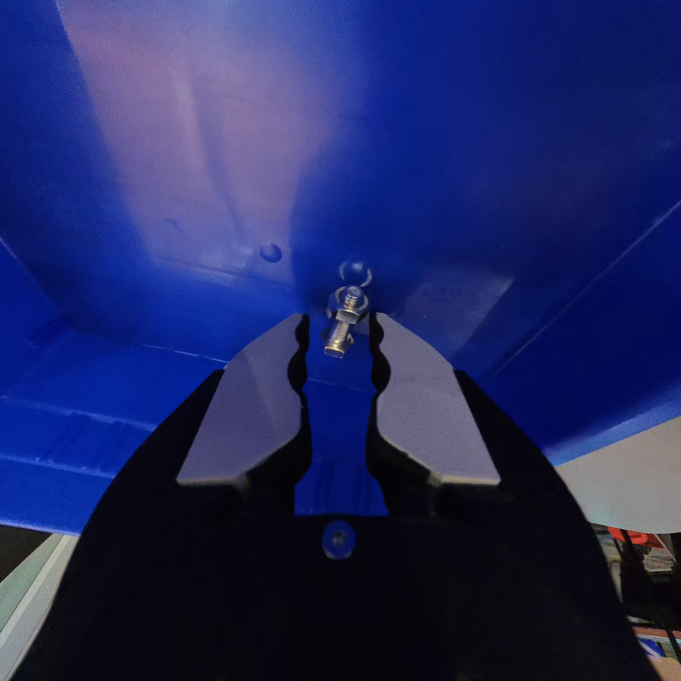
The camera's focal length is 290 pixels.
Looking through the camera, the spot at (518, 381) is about 14.7 centimetres away.
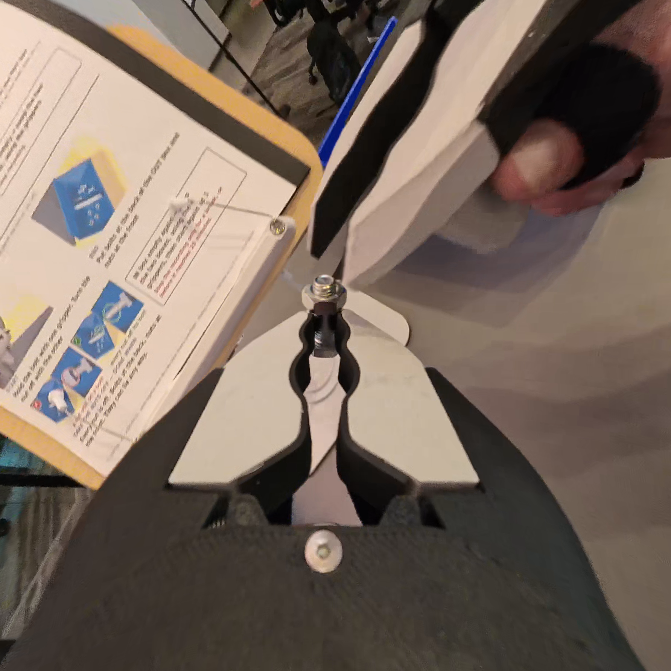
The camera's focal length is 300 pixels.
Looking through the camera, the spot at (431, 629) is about 4.1 centimetres away.
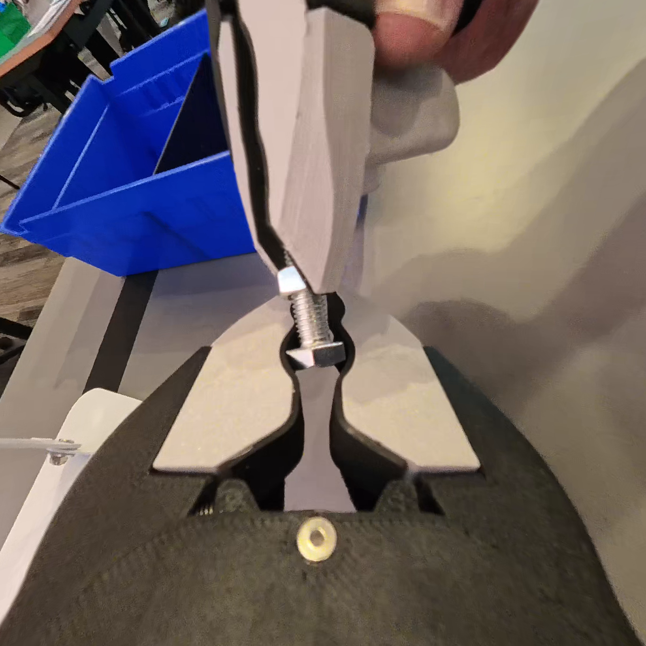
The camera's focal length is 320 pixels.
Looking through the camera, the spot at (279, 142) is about 7.0 centimetres away.
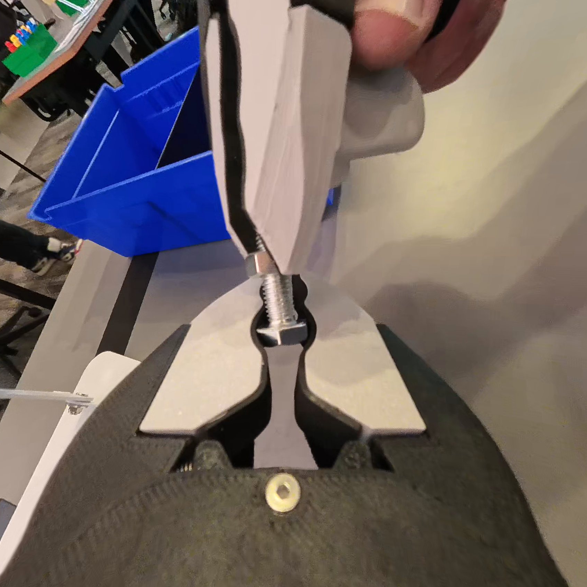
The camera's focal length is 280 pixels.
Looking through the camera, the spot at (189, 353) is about 8.1 centimetres away.
